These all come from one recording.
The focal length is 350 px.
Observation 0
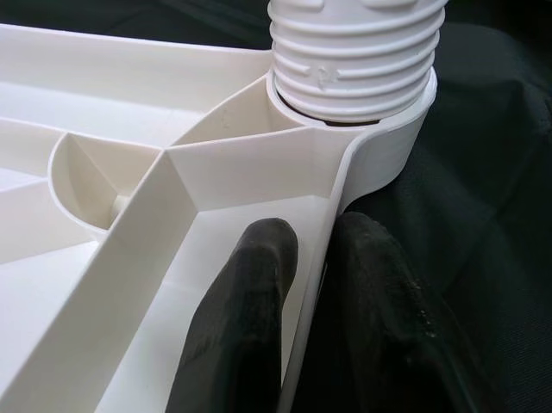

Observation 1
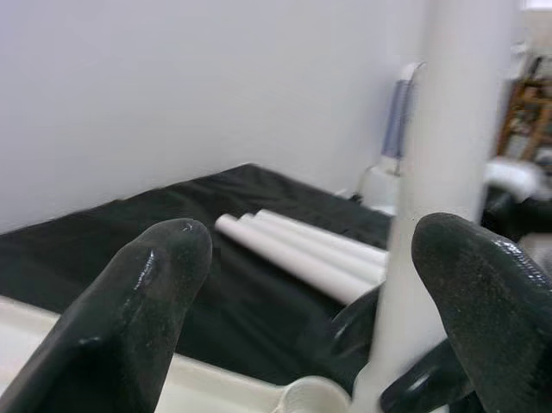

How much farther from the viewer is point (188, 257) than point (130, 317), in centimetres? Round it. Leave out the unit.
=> 3
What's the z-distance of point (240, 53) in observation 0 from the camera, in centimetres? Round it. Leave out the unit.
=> 17
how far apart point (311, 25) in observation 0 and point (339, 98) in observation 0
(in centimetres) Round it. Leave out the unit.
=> 2
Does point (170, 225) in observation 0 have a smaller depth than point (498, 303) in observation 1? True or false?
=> False.
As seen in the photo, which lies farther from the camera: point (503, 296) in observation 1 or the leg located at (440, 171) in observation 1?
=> leg located at (440, 171) in observation 1
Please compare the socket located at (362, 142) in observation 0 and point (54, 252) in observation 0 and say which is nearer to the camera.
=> socket located at (362, 142) in observation 0
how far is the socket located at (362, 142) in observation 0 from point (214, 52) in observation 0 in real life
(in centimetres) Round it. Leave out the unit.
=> 10
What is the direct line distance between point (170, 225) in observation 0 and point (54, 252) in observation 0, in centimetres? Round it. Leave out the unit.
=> 5
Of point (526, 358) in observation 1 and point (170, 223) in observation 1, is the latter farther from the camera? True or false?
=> True.
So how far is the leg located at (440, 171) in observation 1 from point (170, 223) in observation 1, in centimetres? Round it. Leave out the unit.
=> 12
